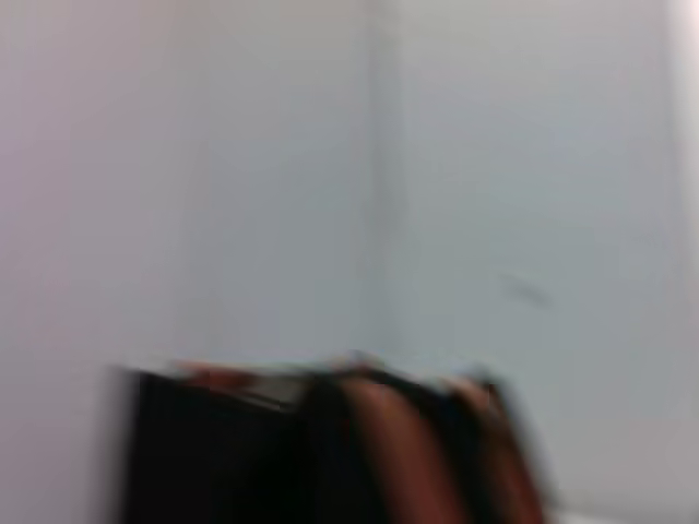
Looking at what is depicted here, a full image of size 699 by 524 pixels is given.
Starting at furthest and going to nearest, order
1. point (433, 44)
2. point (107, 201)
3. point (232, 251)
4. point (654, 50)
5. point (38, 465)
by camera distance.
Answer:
point (433, 44), point (654, 50), point (232, 251), point (107, 201), point (38, 465)

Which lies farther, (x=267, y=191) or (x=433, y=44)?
(x=433, y=44)

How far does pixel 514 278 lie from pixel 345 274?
0.733 ft

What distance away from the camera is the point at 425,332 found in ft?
3.054

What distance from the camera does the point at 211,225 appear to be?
2.280ft

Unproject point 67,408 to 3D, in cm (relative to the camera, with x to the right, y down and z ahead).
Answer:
(-22.3, 11.7, 54.6)

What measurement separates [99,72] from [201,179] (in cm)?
14.3

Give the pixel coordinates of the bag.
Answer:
[220,460]

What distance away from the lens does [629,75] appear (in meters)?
0.816

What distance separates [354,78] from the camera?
94.5 centimetres

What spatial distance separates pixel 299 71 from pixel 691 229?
0.510 m

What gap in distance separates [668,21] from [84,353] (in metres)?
0.742

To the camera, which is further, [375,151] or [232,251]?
[375,151]

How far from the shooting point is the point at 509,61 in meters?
0.878

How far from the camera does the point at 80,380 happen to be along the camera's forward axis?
1.827 ft

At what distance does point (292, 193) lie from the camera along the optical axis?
2.662 feet

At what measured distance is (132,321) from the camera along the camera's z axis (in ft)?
1.984

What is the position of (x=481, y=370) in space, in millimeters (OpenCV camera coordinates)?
(187, 142, 896)
